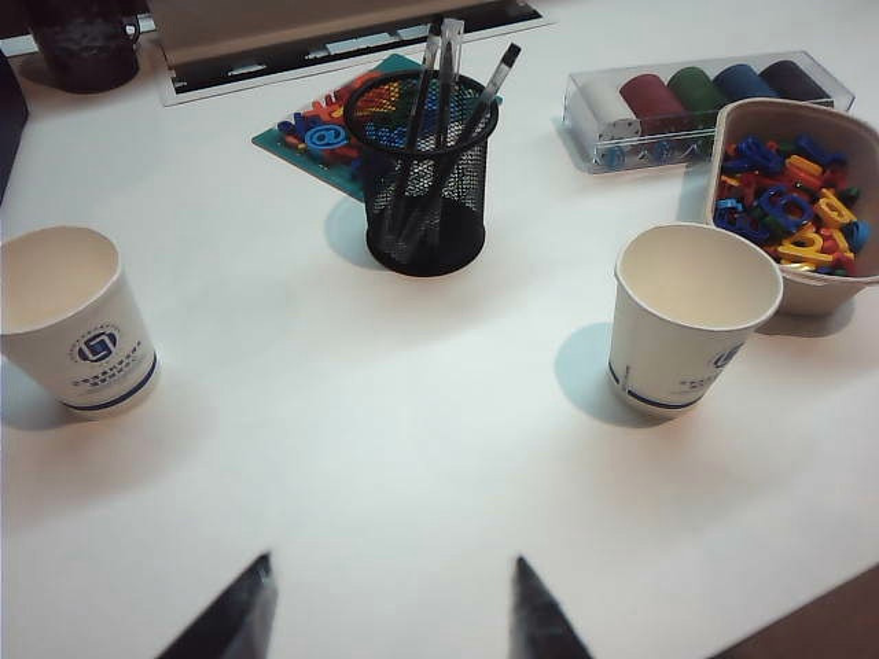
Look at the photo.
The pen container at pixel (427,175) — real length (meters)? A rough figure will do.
0.11
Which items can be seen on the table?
Paper cups, pen holder with pens, colourful letters and numbers, open-topped container, clear box of coloured rolls, dark mug-like object
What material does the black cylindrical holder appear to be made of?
It appears to be made of metal mesh.
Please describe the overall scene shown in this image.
The image shows a white tabletop viewed from above, with several everyday items arranged around a mostly clear central area. Paper cups stand to the left and right, a black pen holder is near the back, and colourful letter and number shapes fill a container on the right. The dark tips of a gripper are visible along the bottom edge.
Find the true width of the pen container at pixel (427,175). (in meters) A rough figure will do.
0.07
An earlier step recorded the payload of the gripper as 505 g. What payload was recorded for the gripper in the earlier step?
505 g
